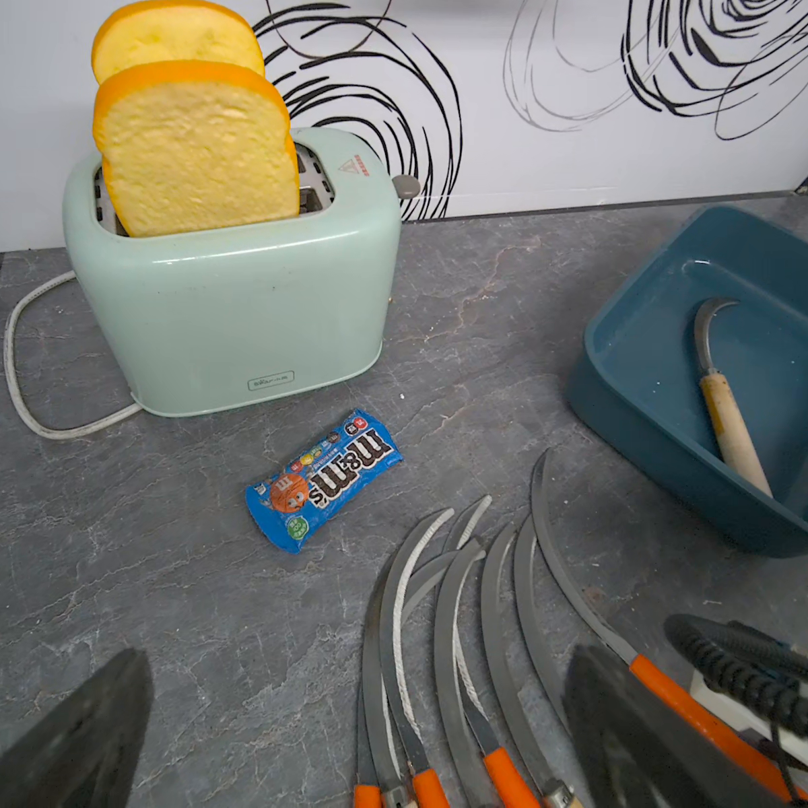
**If I drag the orange-handled sickle at pixel <506, 769> straight away from the toaster at pixel <242, 315>, which way does it move in the image, right or left?**
Right.

**If paper is unrolled rightward across the image from beyond both, which of the toaster at pixel <242, 315> or the orange-handled sickle at pixel <506, 769> vanishes under it first?**
The toaster.

